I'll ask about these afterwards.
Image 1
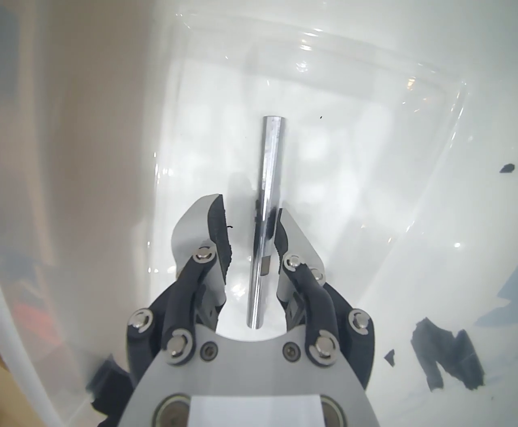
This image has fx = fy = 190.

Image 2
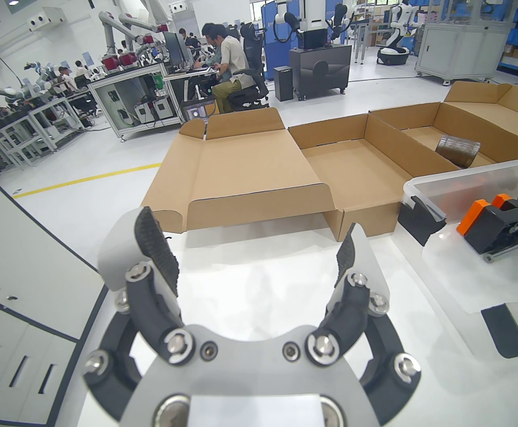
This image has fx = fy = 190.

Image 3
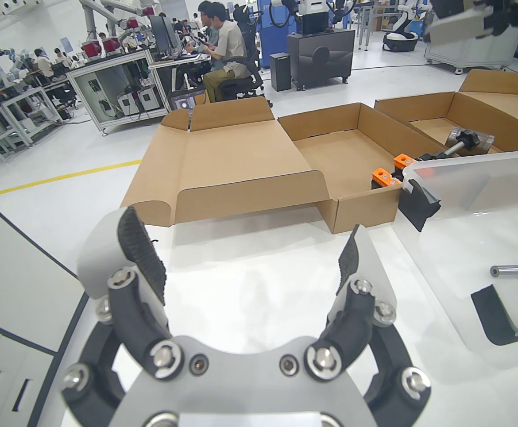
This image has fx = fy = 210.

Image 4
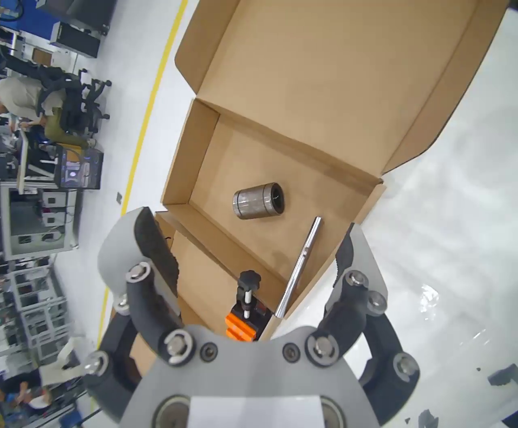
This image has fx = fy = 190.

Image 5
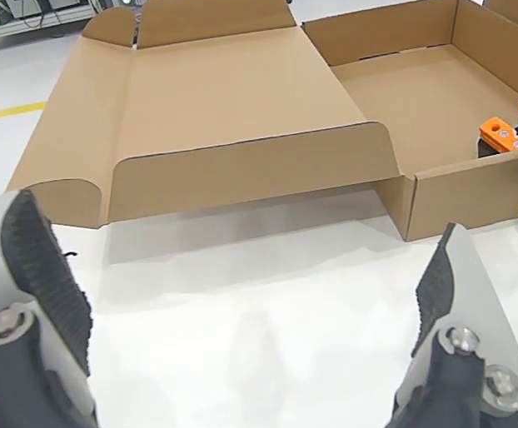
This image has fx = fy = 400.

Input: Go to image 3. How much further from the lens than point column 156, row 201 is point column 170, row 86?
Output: approx. 94 in
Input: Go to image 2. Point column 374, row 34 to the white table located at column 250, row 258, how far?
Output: approx. 349 in
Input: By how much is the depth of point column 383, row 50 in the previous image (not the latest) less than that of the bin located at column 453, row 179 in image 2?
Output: 2 in
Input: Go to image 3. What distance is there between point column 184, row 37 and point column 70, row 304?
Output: approx. 146 in
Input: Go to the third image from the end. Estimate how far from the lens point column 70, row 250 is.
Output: approx. 54 in
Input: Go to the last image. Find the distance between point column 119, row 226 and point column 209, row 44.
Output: approx. 9 in
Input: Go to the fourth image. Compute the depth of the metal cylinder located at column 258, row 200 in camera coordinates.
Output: approx. 11 in
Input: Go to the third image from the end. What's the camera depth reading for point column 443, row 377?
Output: approx. 8 in
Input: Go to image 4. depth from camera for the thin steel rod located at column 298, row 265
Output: approx. 11 in
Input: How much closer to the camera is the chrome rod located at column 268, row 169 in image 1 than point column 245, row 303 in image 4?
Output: 7 in
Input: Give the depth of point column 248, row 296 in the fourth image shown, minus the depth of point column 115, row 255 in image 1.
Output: 6 in
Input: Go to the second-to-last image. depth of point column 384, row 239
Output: approx. 10 in
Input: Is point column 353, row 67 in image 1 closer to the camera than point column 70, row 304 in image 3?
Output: yes
